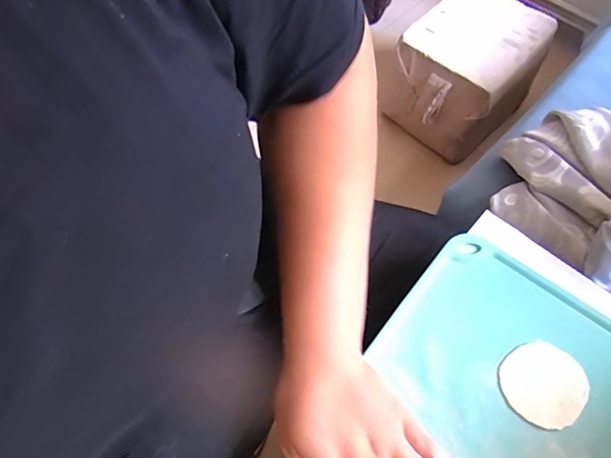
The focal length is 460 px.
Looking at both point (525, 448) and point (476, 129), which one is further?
point (476, 129)

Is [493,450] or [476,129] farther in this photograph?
[476,129]

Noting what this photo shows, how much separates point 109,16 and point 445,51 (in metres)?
1.042

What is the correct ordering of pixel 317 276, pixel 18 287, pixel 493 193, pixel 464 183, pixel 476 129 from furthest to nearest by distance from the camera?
pixel 476 129, pixel 464 183, pixel 493 193, pixel 317 276, pixel 18 287

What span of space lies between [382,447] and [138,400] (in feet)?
0.572

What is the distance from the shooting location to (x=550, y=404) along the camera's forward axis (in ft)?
1.152

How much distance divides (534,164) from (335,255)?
0.450 meters

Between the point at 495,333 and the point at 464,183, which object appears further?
the point at 464,183

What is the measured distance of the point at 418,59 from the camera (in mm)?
1056

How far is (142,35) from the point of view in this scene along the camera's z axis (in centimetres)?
17.0

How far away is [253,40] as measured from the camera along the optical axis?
0.792ft

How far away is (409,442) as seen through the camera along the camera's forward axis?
30.6 centimetres

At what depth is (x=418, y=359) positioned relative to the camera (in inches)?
14.73

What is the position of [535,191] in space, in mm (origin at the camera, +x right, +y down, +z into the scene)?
(316, -50, 615)

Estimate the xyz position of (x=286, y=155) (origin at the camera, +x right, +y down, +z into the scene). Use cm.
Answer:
(-1.2, -4.7, 30.4)

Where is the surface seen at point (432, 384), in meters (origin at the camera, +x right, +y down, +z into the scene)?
(0.104, 0.127, 0.364)

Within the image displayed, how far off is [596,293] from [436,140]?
2.731 ft

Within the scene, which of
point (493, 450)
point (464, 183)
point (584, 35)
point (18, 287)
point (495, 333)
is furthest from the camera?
point (584, 35)

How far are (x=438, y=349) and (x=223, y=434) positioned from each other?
18.6 centimetres

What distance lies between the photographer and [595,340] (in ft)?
1.248

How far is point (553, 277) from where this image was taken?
0.416 metres

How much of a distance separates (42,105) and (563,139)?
65.2cm

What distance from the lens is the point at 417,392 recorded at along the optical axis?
361 mm
